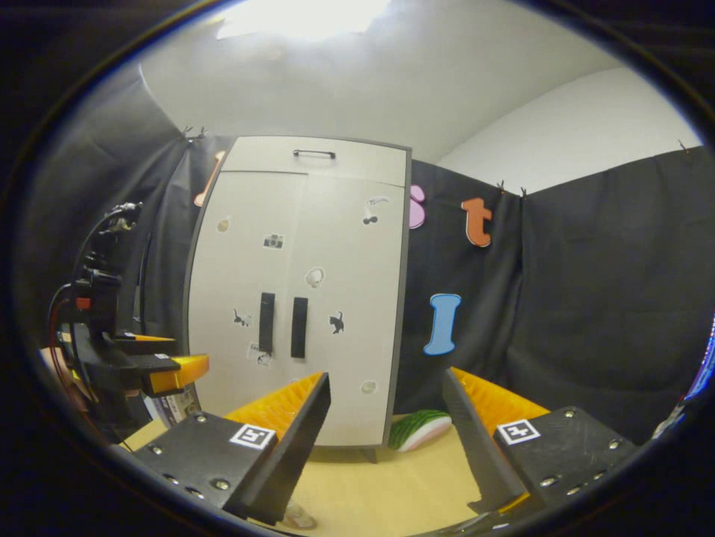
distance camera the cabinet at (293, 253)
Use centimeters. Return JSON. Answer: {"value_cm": 52.4}
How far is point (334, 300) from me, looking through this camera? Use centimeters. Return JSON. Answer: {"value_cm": 52.5}
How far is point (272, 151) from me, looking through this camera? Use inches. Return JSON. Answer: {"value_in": 21.9}
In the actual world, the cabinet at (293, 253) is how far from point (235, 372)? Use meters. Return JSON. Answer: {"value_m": 0.348}
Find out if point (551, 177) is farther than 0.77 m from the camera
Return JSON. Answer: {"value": true}
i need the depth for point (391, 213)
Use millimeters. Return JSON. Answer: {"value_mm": 578}
